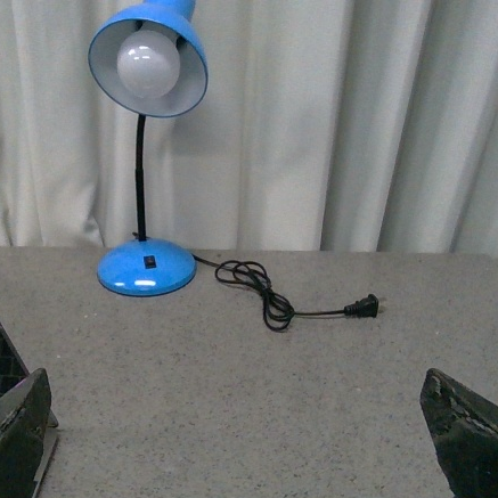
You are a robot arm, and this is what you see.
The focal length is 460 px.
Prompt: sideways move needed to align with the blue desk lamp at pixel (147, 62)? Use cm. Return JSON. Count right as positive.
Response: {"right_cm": -4.6}

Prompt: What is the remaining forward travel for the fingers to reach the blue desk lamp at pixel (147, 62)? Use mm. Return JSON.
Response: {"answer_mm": 365}

